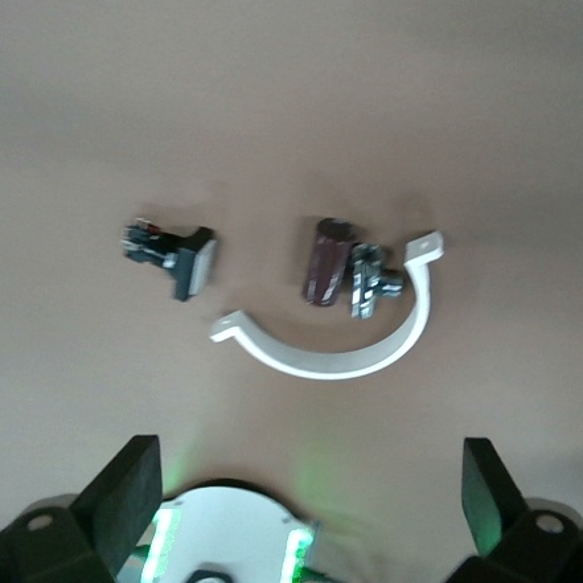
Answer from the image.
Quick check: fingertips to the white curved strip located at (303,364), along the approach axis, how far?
266 mm
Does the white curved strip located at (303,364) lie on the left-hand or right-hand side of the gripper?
left
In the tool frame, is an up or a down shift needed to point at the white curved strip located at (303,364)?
down
